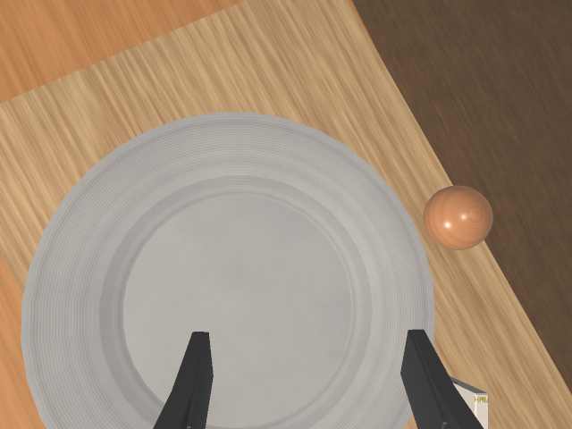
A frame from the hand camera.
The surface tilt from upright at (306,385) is 90 degrees.
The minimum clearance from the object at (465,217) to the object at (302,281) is 0.6 centimeters.
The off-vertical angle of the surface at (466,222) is 68 degrees.
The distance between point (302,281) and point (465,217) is 10.9 centimeters.
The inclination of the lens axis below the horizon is 79 degrees.
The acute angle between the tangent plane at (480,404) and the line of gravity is 87 degrees.
